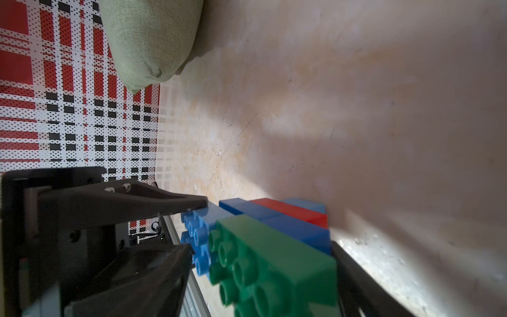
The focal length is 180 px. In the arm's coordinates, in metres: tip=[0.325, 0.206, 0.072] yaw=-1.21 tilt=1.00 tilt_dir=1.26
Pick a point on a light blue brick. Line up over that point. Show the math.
Light blue brick: at (198, 230)
Going straight down, the gripper lands at: (256, 257)
Offset right in the picture ≈ -0.023 m
Offset up in the picture ≈ 0.012 m
Picture right, in the arm's axes = (cos(yaw), sin(yaw)) = (cos(-1.21), sin(-1.21)) = (0.353, -0.936)
Picture up, in the arm's axes = (-sin(yaw), cos(yaw)) = (0.936, 0.353)
Move = offset right * picture right + offset up * picture up = -0.023 * (0.353, -0.936) + 0.012 * (0.936, 0.353) = (0.003, 0.026) m
New position = tip + move = (0.325, 0.206) + (0.003, 0.026) = (0.328, 0.232) m
Distance to move = sqrt(0.003^2 + 0.026^2) = 0.026 m
Lined up already (within 0.02 m)? 0.026 >= 0.02, so no
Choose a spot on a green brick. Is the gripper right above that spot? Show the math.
Green brick: at (274, 264)
Going straight down, the gripper lands at: (256, 257)
Offset right in the picture ≈ 0.033 m
Offset up in the picture ≈ 0.013 m, ignoring height (the point only appears below the landing spot because of the viewpoint)
Picture right, in the arm's axes = (cos(yaw), sin(yaw)) = (cos(-1.21), sin(-1.21)) = (0.353, -0.936)
Picture up, in the arm's axes = (-sin(yaw), cos(yaw)) = (0.936, 0.353)
Move = offset right * picture right + offset up * picture up = 0.033 * (0.353, -0.936) + 0.013 * (0.936, 0.353) = (0.024, -0.026) m
New position = tip + move = (0.325, 0.206) + (0.024, -0.026) = (0.349, 0.180) m
Distance to move = sqrt(0.024^2 + (-0.026)^2) = 0.035 m
Lined up (within 0.02 m)? 0.035 >= 0.02, so no
